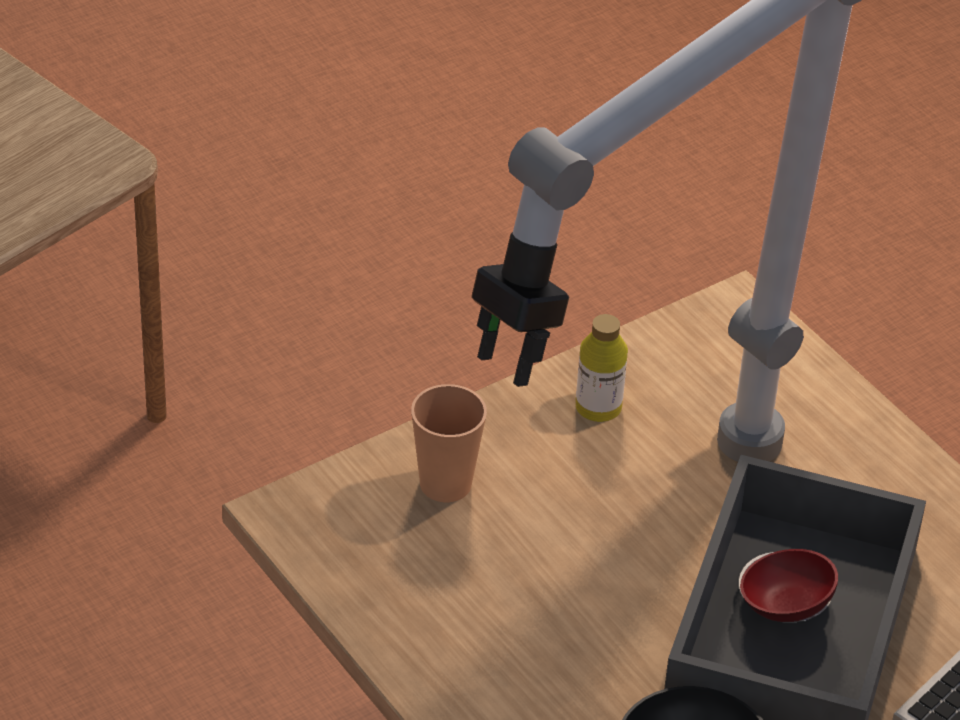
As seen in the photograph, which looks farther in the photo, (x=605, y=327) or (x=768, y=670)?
(x=605, y=327)

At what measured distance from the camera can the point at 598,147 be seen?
2625 mm

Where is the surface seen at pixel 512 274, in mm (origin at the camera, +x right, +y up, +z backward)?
(30, 80, -2659)

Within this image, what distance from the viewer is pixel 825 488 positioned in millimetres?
2984

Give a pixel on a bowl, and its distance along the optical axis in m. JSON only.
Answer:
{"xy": [789, 584], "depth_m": 2.941}

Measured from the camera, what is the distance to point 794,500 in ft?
9.873

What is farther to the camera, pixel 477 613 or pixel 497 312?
pixel 477 613

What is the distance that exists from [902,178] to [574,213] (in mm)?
530

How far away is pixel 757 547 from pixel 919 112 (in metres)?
1.735

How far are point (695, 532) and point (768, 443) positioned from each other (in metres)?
0.137

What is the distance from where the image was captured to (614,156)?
4.468m

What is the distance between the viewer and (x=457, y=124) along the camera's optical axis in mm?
4511

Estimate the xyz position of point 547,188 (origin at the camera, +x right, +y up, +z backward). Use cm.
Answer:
(6.2, 15.7, -260.3)

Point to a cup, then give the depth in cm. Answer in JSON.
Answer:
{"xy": [447, 439], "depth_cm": 295.8}

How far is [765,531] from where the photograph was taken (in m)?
3.023

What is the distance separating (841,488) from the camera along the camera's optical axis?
2976 mm

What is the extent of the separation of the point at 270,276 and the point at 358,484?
121.8 cm

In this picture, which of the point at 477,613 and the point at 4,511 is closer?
the point at 477,613

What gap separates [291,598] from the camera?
295.5 cm
